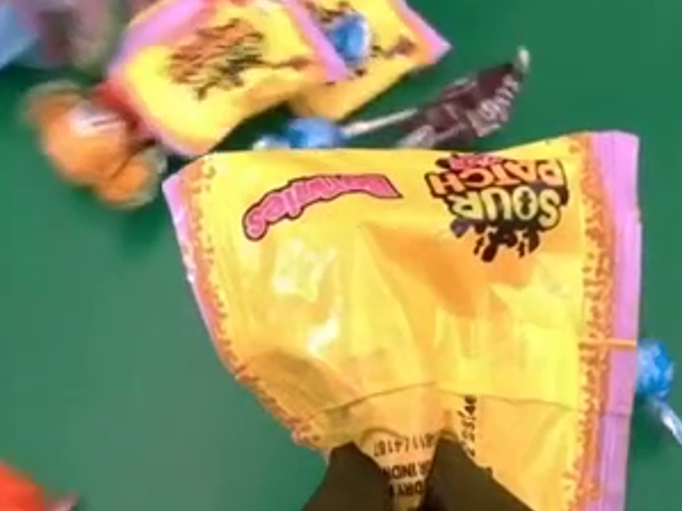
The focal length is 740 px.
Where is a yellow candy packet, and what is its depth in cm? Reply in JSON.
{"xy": [413, 277], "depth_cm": 10.7}
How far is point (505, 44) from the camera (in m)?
0.34
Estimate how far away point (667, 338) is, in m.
0.28
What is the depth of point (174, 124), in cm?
27.8
